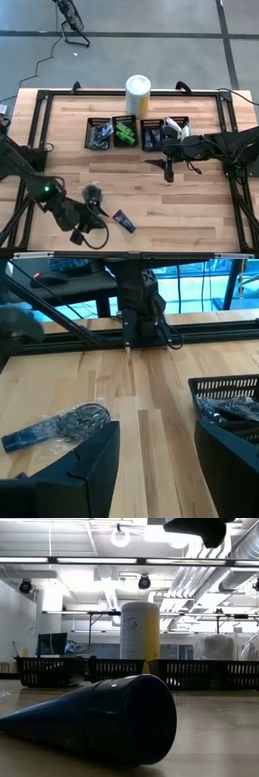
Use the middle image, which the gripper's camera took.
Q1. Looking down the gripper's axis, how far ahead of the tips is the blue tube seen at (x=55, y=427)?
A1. 27cm

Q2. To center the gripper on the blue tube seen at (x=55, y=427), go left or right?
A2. Left

